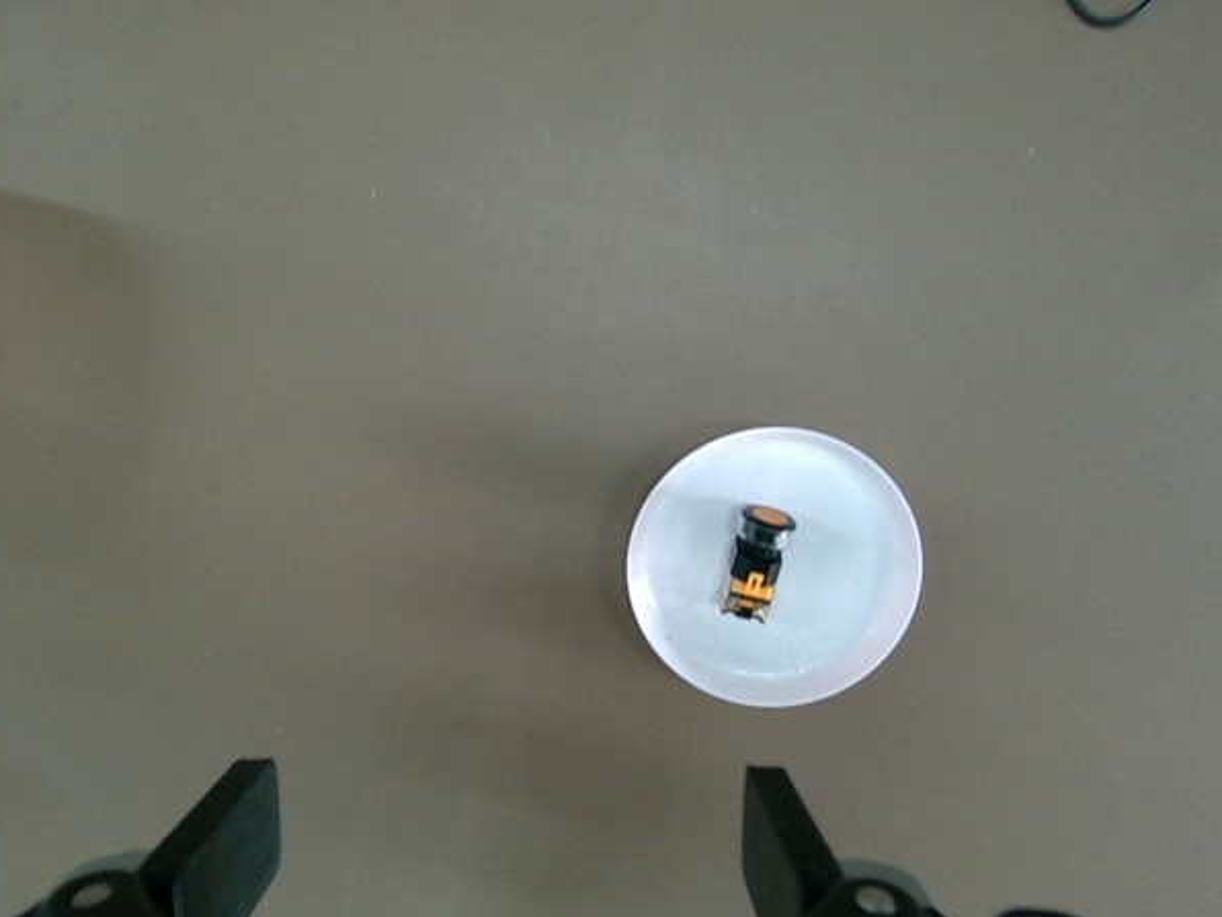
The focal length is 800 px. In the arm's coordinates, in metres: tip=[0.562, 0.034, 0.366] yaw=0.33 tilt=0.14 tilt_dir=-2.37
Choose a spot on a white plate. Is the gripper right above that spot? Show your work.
White plate: pixel (849, 575)
Spot straight below the gripper: (618, 489)
Gap right in the image ≈ 0.149 m
Gap up in the image ≈ -0.053 m
Image right, in the arm's axes = (cos(yaw), sin(yaw)) = (cos(0.33), sin(0.33)) = (0.946, 0.324)
Image up, in the arm's axes = (-sin(yaw), cos(yaw)) = (-0.324, 0.946)
Move = gap right * image right + gap up * image up = 0.149 * (0.946, 0.324) + (-0.053) * (-0.324, 0.946) = (0.158, -0.002) m
New position = tip + move = (0.562, 0.034) + (0.158, -0.002) = (0.720, 0.032) m
Distance to move = sqrt(0.158^2 + (-0.002)^2) = 0.158 m
Lined up (within 0.02 m)? 0.158 >= 0.02, so no
